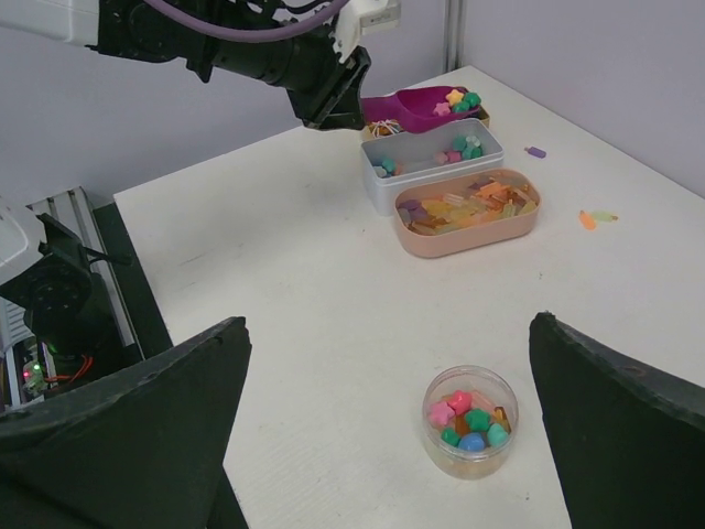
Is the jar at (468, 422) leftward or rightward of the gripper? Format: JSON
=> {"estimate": "right"}
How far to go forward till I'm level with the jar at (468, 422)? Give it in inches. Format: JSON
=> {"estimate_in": 3.4}
